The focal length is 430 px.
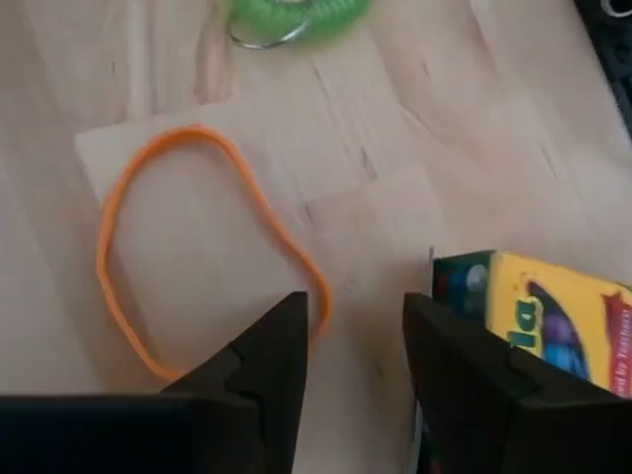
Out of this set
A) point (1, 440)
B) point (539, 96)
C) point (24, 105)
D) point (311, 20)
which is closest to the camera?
point (1, 440)

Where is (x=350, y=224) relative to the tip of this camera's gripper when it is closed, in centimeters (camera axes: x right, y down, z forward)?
(-0.1, -2.4, 1.2)

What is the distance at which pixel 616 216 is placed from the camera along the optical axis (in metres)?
0.161

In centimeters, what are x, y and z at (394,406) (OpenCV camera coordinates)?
(2.2, 4.7, 11.6)

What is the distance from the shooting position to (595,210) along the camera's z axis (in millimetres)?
158

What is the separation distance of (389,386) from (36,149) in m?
0.106

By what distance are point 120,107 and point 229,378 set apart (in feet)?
0.249

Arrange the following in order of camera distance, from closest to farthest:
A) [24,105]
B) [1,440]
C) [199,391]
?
[1,440], [199,391], [24,105]

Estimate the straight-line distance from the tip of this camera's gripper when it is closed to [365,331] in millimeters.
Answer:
10

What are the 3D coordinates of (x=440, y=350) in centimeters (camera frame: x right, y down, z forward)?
(2.3, 2.1, 8.0)

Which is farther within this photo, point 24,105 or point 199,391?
point 24,105

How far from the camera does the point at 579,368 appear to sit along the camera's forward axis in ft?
0.339

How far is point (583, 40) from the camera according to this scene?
0.171 metres

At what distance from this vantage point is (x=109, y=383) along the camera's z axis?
0.094 m

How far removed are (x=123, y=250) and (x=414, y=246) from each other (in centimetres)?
7.9

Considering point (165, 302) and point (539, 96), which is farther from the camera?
point (539, 96)

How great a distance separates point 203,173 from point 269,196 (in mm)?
18

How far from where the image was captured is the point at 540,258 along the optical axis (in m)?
0.144

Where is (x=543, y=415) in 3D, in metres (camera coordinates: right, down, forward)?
(0.027, 0.021, 0.050)

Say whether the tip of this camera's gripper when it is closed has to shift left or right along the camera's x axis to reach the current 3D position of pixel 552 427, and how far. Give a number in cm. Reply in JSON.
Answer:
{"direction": "right", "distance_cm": 1.6}

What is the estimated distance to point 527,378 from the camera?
62 millimetres

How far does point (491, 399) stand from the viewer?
0.203 feet

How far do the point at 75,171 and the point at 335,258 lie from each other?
0.067m

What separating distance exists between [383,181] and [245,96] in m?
0.046

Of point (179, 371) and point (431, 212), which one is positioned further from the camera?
point (431, 212)

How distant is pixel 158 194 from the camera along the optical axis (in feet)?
0.343

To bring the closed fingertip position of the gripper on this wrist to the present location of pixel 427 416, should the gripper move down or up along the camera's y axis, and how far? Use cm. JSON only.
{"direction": "down", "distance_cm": 1.8}
